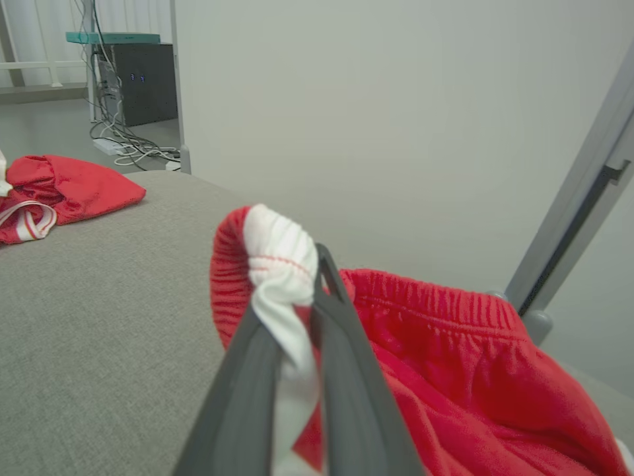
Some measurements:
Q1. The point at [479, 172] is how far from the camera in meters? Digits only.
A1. 0.536

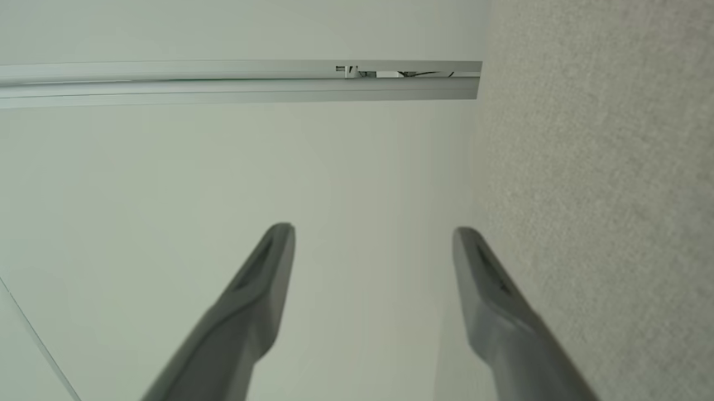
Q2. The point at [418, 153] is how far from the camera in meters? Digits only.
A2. 0.754

